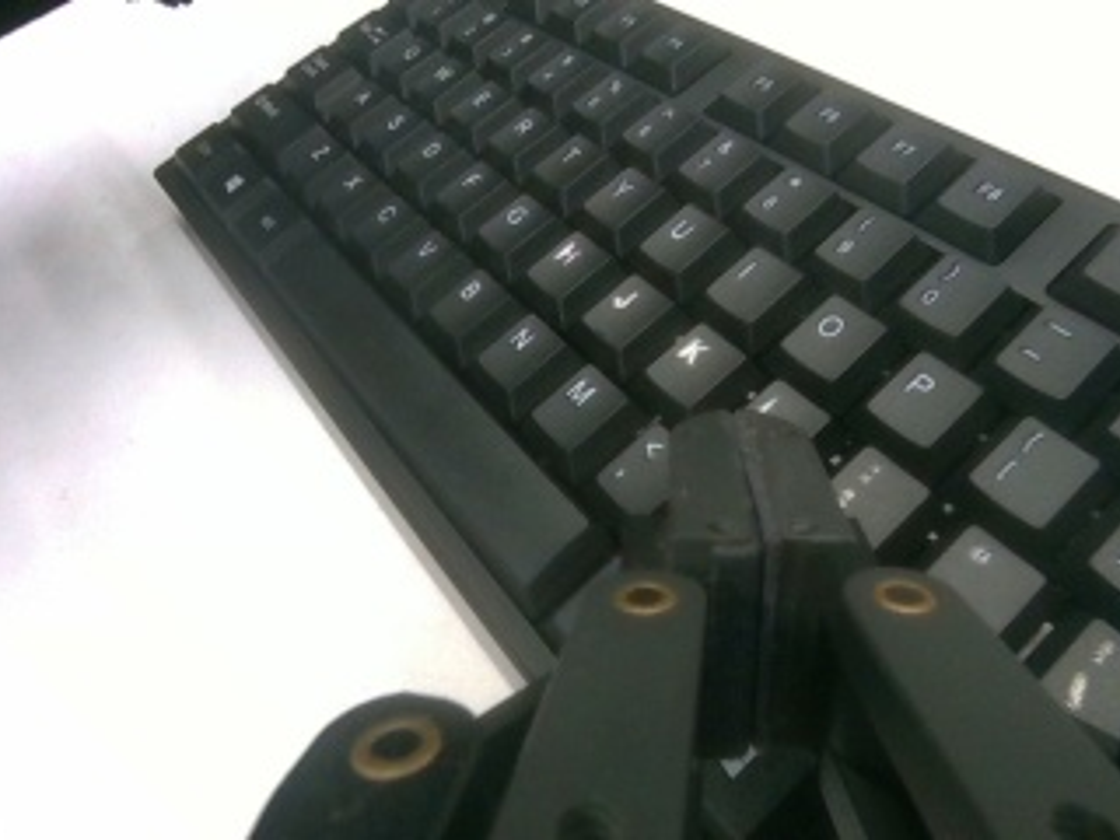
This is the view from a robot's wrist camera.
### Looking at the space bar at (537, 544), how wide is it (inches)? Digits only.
0.7

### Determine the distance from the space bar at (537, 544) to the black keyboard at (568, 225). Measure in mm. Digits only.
74

